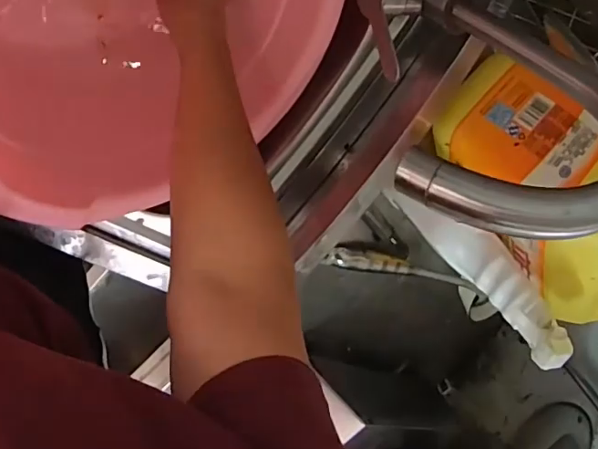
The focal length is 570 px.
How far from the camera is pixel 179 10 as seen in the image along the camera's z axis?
0.431 m

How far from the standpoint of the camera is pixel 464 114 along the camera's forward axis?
20.38 inches

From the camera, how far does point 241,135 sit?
422mm

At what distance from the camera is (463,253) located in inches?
19.58

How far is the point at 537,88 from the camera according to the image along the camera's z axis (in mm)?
486

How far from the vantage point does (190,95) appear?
42.0cm

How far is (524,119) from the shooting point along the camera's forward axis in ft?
1.553
